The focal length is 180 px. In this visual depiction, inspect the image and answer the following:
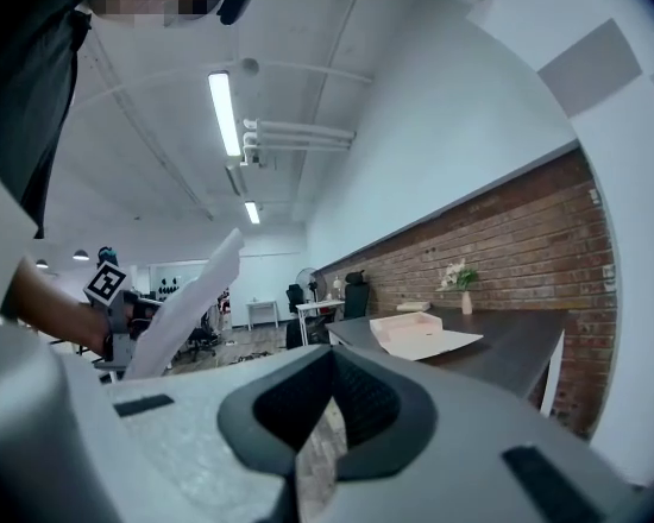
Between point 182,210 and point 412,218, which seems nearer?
point 412,218

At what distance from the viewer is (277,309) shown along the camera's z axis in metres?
5.108

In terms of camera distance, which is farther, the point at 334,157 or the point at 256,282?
the point at 256,282

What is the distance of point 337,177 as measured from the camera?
8.759 ft

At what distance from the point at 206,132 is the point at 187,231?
377.5 centimetres

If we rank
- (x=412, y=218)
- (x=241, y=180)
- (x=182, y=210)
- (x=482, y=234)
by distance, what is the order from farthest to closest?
1. (x=182, y=210)
2. (x=241, y=180)
3. (x=412, y=218)
4. (x=482, y=234)

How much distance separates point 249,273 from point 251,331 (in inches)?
64.01

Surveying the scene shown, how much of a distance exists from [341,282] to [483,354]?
239.5 cm

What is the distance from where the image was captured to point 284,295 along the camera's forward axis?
520.4cm

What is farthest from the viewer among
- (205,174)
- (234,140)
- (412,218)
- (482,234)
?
(205,174)

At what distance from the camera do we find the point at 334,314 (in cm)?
259.9

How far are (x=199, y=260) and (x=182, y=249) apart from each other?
70.4 centimetres

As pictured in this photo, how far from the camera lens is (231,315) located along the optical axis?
480.2 cm

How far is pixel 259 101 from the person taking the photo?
175.6 cm

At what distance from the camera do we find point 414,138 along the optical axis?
1.100 m

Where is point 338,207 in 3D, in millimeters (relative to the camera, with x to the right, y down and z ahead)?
(170, -843, 2731)

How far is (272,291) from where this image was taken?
16.898ft

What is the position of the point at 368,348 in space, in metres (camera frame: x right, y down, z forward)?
(0.180, 0.394, 0.748)

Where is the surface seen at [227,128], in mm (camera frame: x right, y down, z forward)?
(-1168, -1523, 1679)

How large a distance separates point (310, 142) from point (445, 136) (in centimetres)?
174.3

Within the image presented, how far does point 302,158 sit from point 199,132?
1.717 metres

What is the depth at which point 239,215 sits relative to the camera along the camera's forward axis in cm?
522.7

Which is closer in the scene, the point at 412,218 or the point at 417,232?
the point at 412,218
